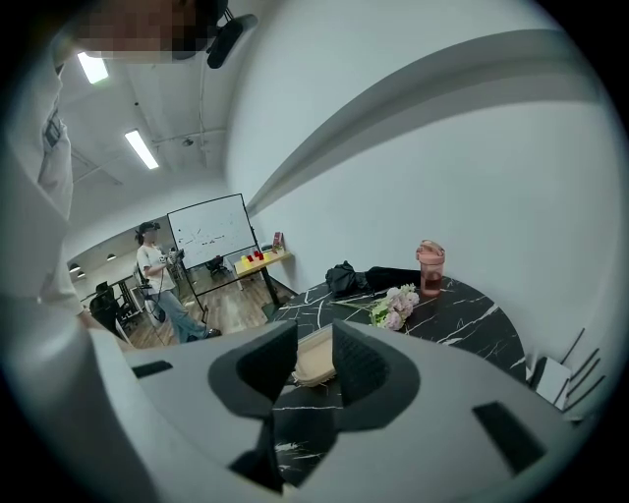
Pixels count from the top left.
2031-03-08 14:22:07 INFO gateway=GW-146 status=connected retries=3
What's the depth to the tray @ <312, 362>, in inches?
12.4 inches.
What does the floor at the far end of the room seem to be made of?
Wood or wood-look planks
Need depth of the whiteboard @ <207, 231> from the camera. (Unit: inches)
75.0 inches.
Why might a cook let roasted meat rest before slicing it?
Resting helps the meat hold on to its juices when it's cut.
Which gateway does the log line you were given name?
GW-146
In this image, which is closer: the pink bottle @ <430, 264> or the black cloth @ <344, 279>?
The pink bottle.
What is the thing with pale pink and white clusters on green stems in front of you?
It's a bunch of flowers.
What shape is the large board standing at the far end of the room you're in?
Rectangular
